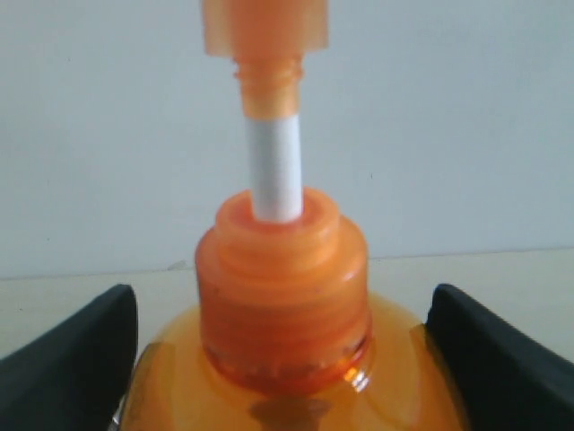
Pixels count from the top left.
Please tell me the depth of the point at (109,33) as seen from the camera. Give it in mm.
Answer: 381
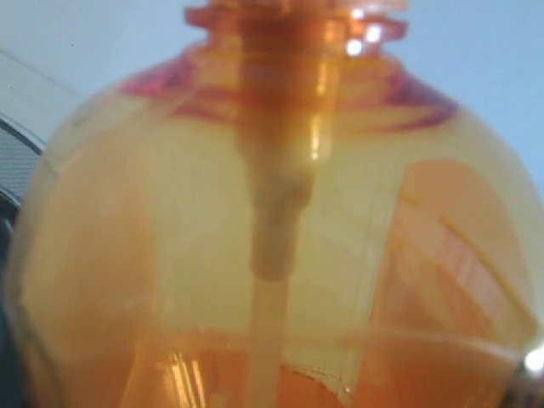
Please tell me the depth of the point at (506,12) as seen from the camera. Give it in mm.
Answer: 352
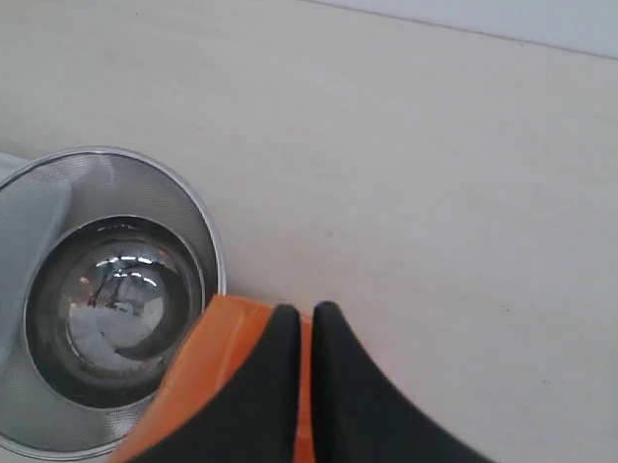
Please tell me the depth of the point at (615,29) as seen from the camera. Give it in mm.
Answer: 379
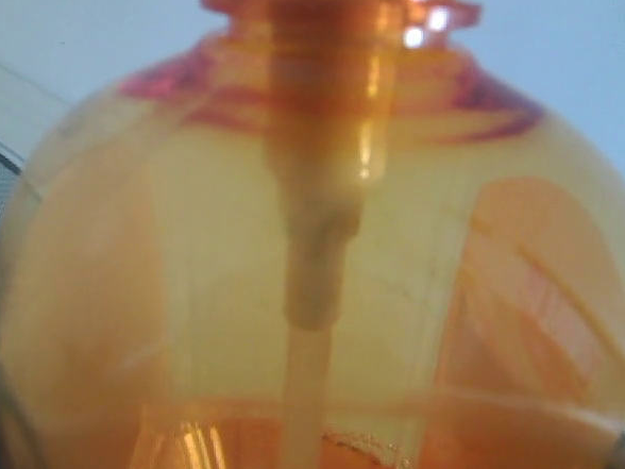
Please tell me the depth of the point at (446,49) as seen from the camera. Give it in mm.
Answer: 379
